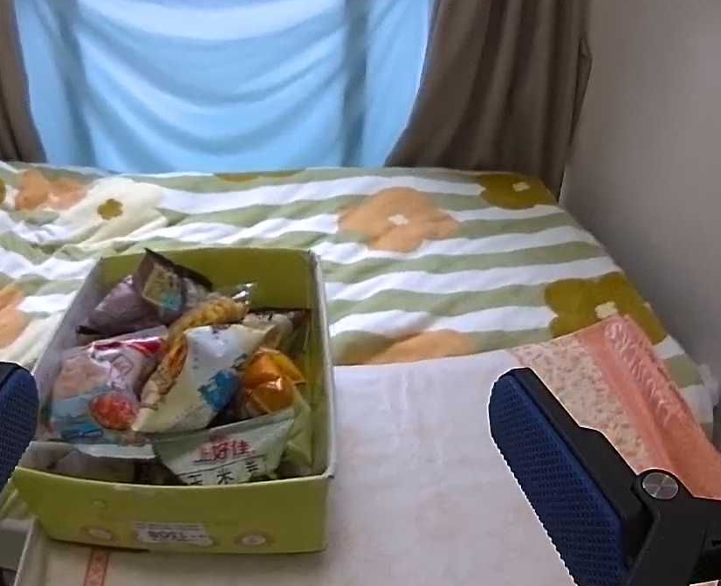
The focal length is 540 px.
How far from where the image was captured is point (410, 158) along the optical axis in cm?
159.8

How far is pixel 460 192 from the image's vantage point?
142.0 cm

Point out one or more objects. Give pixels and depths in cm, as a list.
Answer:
- flower-striped quilt [354, 242]: 119.1 cm
- pale floral cloth [407, 556]: 42.7 cm
- green cardboard box [180, 527]: 36.1 cm

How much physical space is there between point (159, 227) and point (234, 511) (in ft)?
3.16

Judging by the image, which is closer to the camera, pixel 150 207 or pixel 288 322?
pixel 288 322

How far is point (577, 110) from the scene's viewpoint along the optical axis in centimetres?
146.1

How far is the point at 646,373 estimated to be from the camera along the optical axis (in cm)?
58.8

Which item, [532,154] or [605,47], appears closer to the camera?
[605,47]

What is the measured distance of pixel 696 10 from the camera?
90.3 centimetres

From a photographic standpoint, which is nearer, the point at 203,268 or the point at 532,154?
the point at 203,268

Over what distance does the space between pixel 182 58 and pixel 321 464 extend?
4.747 feet

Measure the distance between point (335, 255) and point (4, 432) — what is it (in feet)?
3.49

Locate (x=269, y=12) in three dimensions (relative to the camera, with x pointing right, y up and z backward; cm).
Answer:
(-25.3, 83.2, -143.4)

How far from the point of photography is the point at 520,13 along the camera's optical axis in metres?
1.36

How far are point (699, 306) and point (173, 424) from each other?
1119 millimetres

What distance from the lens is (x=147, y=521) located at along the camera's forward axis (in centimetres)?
35.4

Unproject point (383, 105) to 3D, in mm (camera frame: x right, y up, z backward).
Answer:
(85, 599, -1666)

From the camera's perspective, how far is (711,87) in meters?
0.92
